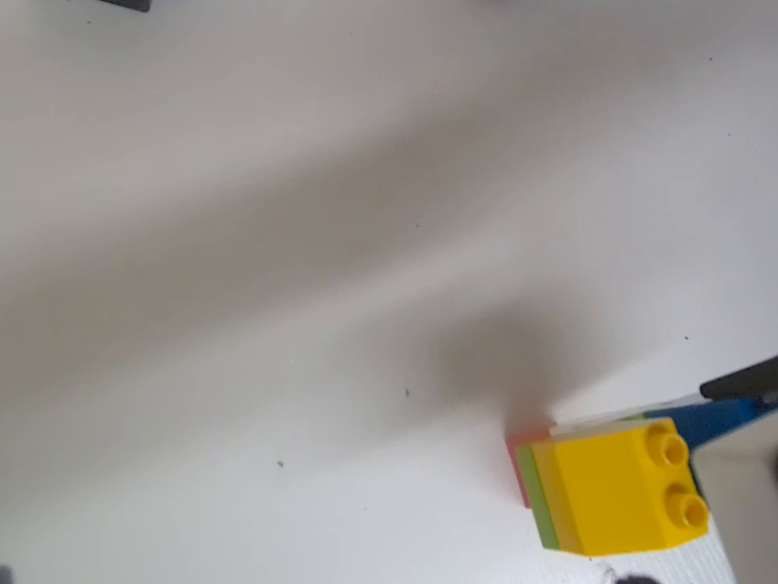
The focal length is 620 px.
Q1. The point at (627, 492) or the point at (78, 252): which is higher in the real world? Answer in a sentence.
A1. It's the point at (627, 492).

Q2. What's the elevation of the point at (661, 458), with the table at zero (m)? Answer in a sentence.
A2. Its height is 0.117 m.

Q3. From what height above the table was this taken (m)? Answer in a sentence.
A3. The camera is at 0.286 m.

